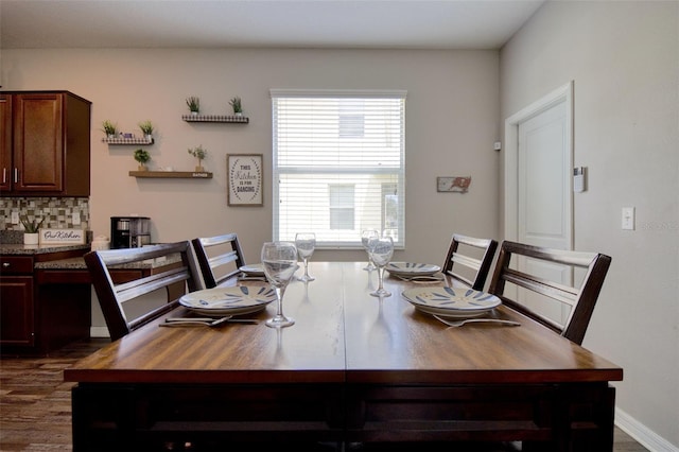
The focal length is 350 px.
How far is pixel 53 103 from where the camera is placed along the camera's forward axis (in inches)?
120

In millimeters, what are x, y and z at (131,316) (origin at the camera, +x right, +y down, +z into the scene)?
(-1997, 869, 3396)

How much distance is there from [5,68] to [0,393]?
9.62 feet

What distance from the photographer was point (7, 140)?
3025mm

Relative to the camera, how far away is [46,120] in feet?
9.97

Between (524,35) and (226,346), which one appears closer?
(226,346)

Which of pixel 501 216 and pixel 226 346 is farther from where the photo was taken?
pixel 501 216

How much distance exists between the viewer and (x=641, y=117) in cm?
179

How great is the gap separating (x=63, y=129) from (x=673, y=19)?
4.16 m

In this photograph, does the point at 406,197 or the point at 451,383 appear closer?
the point at 451,383

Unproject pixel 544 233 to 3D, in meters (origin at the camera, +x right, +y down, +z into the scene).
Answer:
(1.61, 0.06, 2.77)

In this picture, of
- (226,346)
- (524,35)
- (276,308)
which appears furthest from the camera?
(524,35)

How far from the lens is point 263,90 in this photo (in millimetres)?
3357

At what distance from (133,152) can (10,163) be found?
0.94 m

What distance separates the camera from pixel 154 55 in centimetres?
335

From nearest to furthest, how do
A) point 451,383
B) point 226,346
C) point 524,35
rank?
point 451,383 → point 226,346 → point 524,35

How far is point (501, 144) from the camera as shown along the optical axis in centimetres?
334

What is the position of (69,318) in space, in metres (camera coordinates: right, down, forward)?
(-2.39, 0.82, 3.13)

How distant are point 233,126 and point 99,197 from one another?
145 cm

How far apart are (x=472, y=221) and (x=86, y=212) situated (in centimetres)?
369

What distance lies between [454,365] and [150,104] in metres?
3.64

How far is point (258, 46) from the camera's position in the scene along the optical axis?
3.31 meters

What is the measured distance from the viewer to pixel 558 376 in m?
0.66
